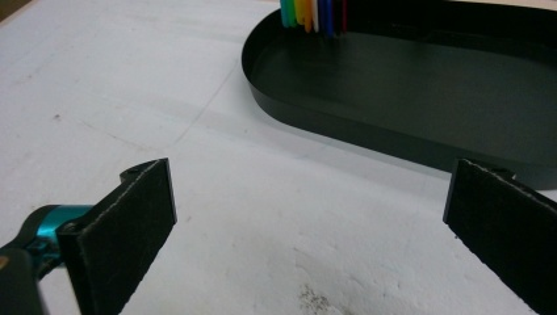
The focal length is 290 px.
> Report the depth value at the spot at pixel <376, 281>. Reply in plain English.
The depth is 6.8in.
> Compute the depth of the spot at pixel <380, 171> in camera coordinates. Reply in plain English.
The spot at pixel <380, 171> sits about 8.3in away.
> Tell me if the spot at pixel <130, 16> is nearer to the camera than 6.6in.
nope
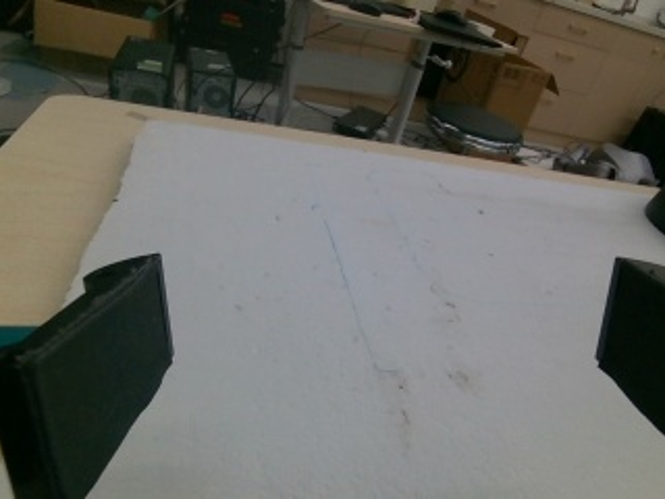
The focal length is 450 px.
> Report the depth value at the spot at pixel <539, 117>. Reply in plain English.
The depth is 111.2in.
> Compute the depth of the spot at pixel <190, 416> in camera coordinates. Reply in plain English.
The spot at pixel <190, 416> sits about 6.6in away.
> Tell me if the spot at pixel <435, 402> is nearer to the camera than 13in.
yep
